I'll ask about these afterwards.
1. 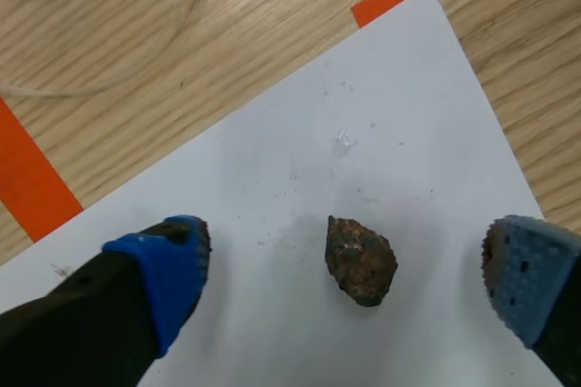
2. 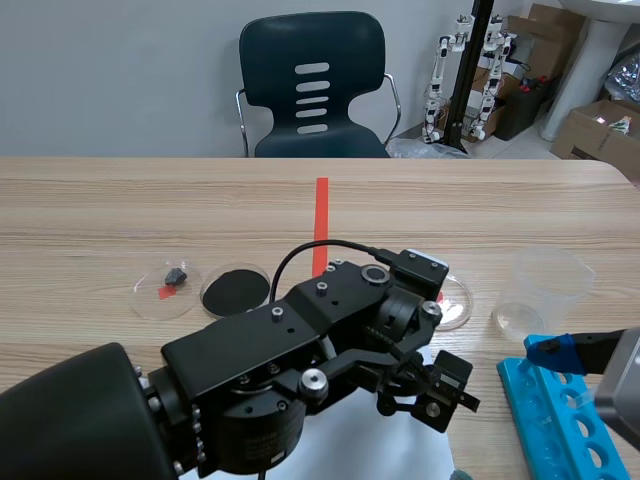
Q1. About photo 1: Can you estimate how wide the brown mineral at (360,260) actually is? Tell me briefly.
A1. Somewhere near 0.8 inches.

